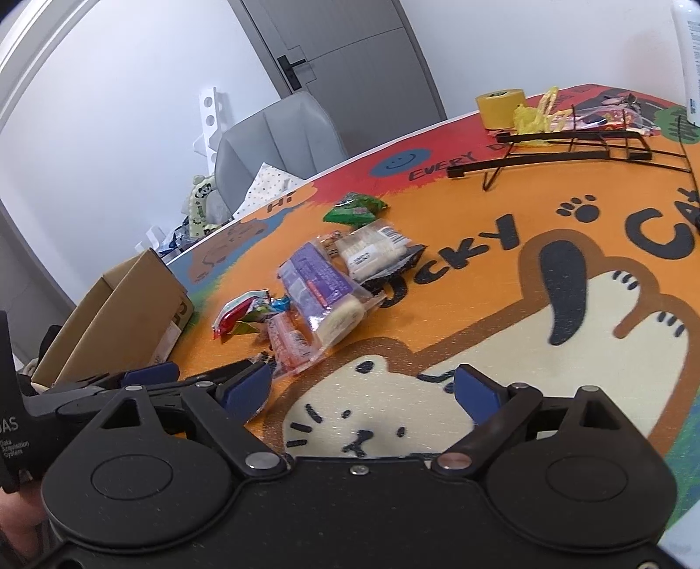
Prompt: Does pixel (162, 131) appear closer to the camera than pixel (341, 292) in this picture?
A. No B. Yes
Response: A. No

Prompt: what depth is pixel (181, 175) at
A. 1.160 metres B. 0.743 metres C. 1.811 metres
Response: C. 1.811 metres

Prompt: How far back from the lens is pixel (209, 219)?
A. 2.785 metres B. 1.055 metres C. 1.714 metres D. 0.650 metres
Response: C. 1.714 metres

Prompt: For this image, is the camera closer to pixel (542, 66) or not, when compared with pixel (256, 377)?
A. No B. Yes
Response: A. No

